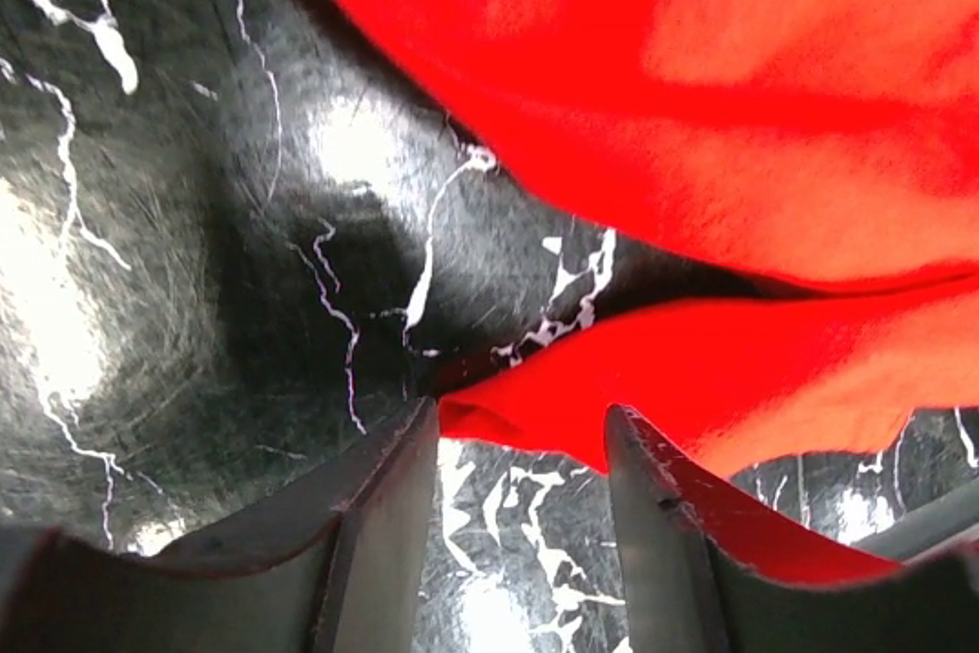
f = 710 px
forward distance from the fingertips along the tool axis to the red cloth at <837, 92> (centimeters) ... 5.8
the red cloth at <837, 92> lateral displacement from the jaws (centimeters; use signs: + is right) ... 6.8
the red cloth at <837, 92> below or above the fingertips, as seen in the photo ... above
